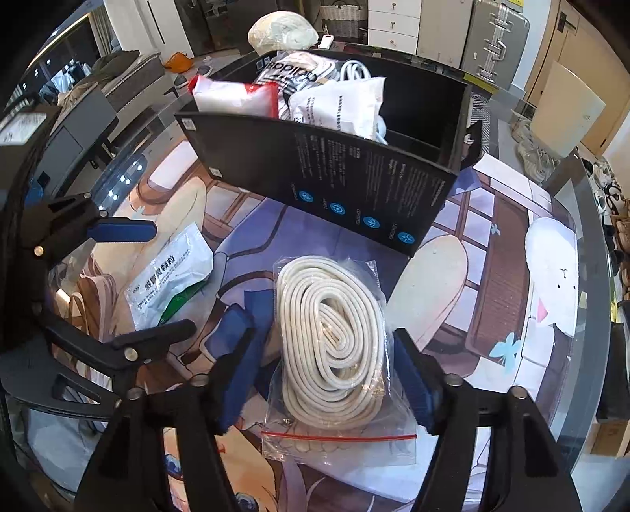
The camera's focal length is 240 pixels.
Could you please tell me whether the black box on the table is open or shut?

The black box is open at the top.

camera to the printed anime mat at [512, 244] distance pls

14 centimeters.

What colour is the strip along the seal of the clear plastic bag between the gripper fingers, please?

Red

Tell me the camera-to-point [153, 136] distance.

The camera is 28 centimeters from point [153, 136].

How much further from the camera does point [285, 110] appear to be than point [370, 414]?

That's about 4 centimeters.

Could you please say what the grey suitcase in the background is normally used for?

Carrying belongings when travelling

